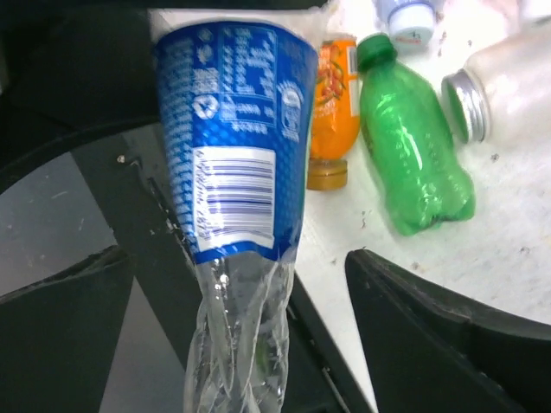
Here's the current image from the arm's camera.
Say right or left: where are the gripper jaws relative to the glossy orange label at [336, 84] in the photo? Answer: left
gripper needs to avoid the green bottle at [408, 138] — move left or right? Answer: left
